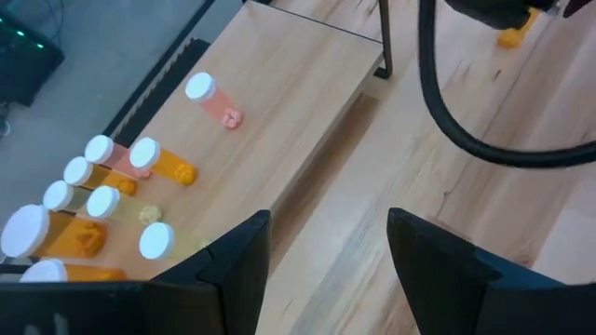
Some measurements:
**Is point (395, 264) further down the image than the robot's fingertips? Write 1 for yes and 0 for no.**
1

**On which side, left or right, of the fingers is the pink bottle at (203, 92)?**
left

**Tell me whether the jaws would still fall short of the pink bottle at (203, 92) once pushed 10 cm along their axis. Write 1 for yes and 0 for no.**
1

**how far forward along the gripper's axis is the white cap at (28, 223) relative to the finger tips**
127 mm

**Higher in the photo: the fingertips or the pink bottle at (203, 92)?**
the pink bottle at (203, 92)

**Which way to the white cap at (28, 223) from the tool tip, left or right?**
left

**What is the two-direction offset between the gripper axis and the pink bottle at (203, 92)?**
left by 94 mm, then up by 30 mm

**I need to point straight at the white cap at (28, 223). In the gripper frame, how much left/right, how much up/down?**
left by 244 mm, then down by 75 mm

